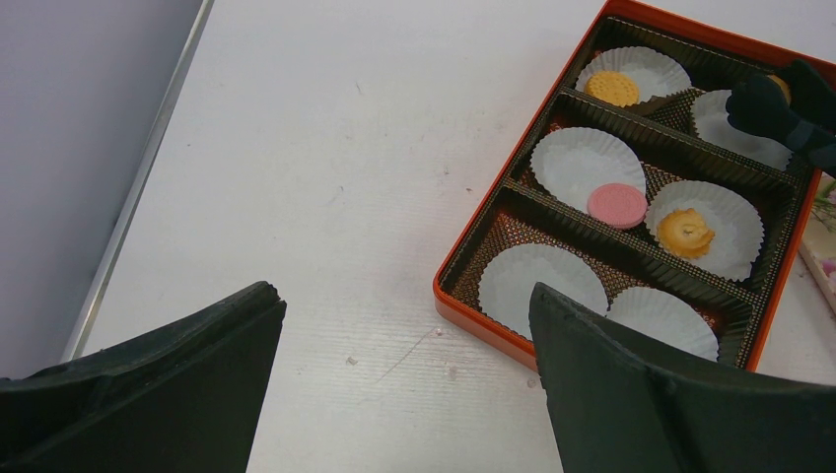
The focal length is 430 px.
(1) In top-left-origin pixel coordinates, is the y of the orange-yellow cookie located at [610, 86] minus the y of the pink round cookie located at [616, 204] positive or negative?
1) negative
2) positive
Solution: 1) negative
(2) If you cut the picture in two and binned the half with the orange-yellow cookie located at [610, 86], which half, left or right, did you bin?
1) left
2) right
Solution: 2) right
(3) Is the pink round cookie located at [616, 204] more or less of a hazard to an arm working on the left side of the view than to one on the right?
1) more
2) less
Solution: 2) less
